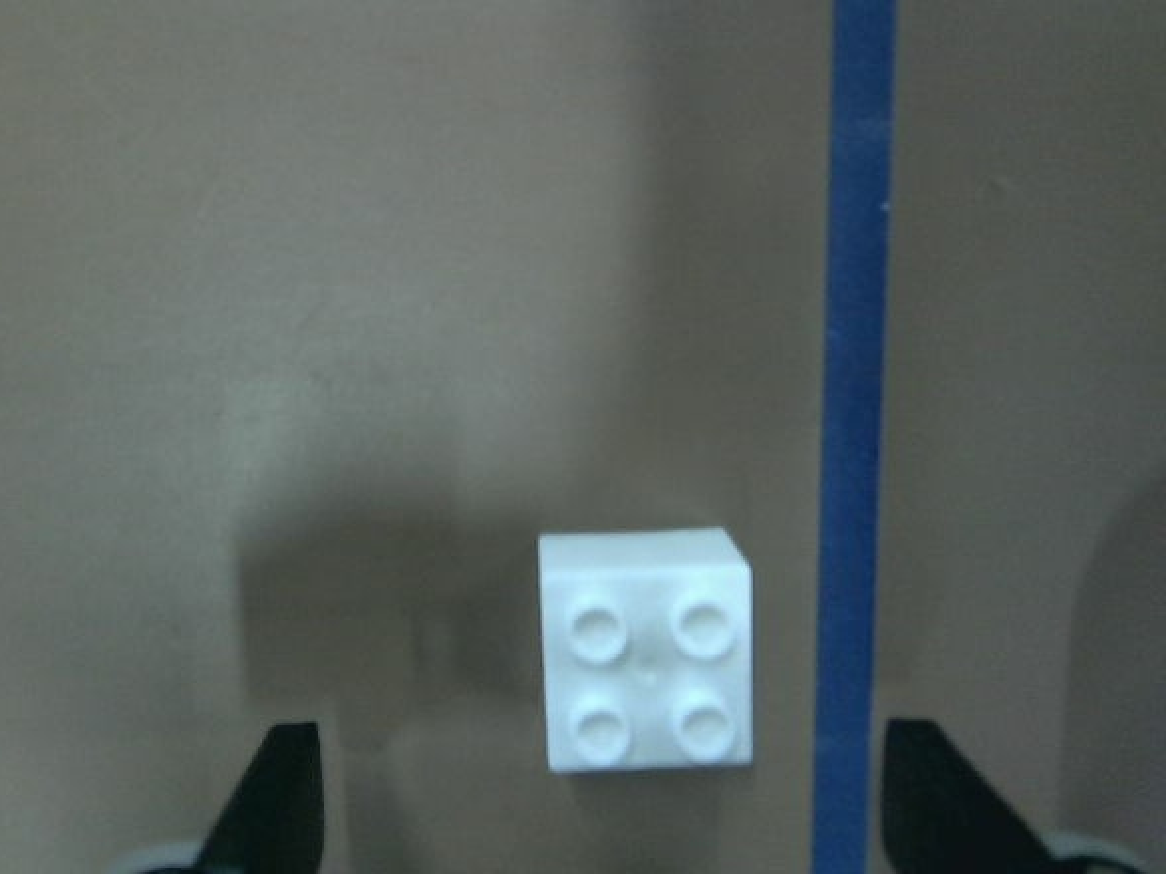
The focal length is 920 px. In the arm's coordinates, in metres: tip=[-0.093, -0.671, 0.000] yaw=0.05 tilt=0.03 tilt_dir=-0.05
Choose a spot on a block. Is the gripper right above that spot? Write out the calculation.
Block: pixel (648, 652)
Spot straight below the gripper: (606, 731)
Error right in the image ≈ 0.006 m
Error up in the image ≈ 0.018 m
Image right, in the arm's axes = (cos(yaw), sin(yaw)) = (cos(0.05), sin(0.05)) = (0.999, 0.050)
Image up, in the arm's axes = (-sin(yaw), cos(yaw)) = (-0.050, 0.999)
Move = error right × image right + error up × image up = 0.006 × (0.999, 0.050) + 0.018 × (-0.050, 0.999) = (0.005, 0.018) m
New position = tip + move = (-0.093, -0.671) + (0.005, 0.018) = (-0.088, -0.653) m
Distance to move = √(0.005² + 0.018²) = 0.019 m
Lined up (within 0.02 m)? 0.019 < 0.02, so yes
